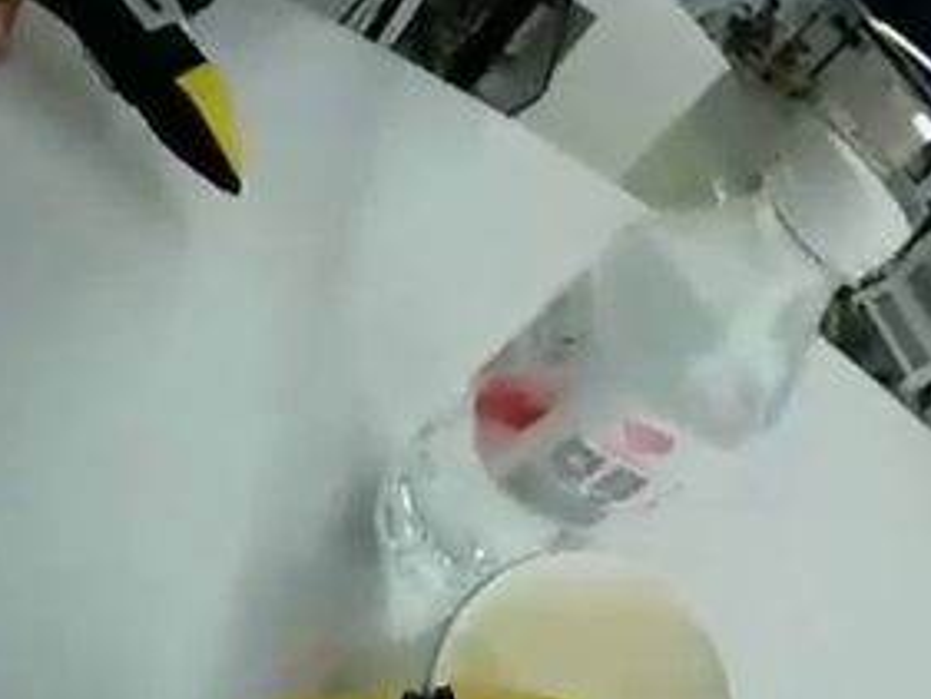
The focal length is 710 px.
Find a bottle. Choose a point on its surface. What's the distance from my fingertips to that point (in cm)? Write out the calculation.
Where the fingertips would meet: pixel (479, 659), depth ≈ 12.8 cm
Bottle: pixel (664, 359), depth ≈ 14.4 cm
Ahead = object depth - fingertip depth = 14.4 - 12.8 = 1.6 cm
Right of the fingertips ≈ 4.0 cm
Down from the fingertips ≈ -5.8 cm
Distance = √(ahead² + right² + down²) = √(1.6² + 4.0² + (-5.8)²) = 7.2 cm
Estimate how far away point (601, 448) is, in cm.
15.8
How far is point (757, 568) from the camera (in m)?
0.339
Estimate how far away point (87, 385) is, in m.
0.202
